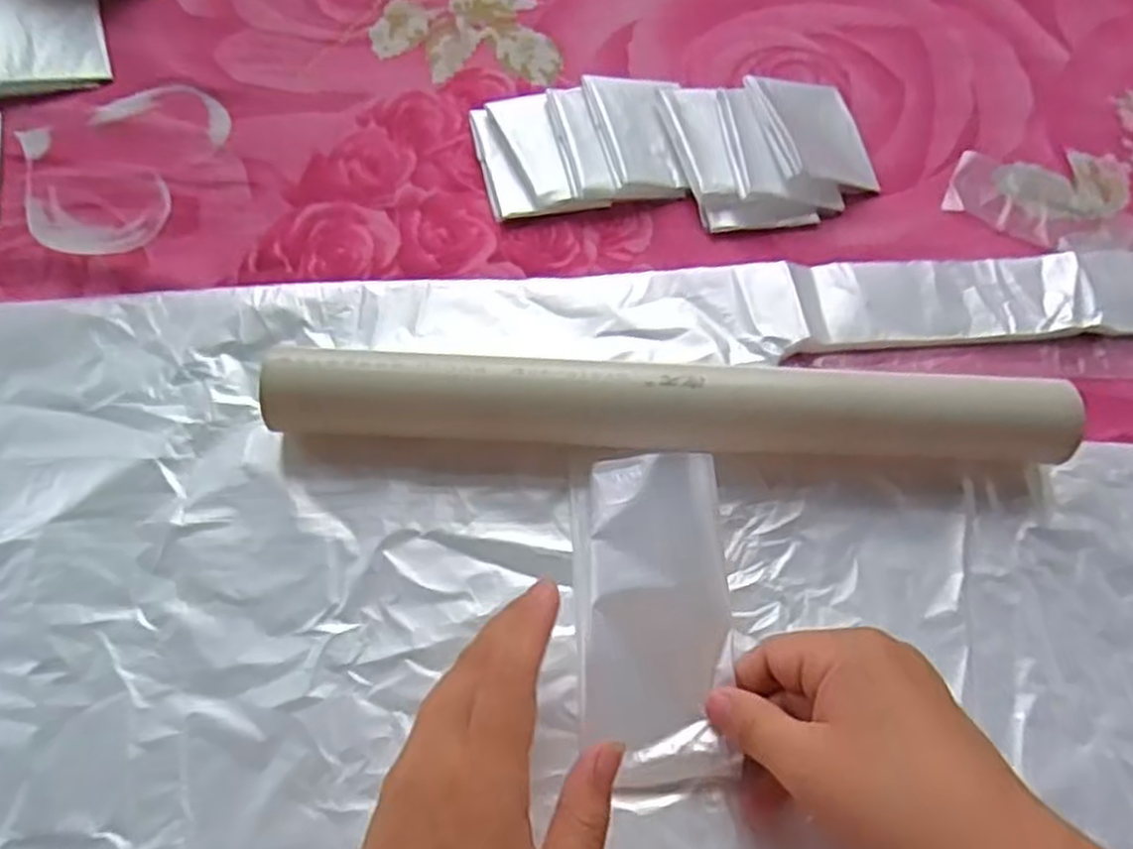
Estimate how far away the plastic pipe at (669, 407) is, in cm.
35.3
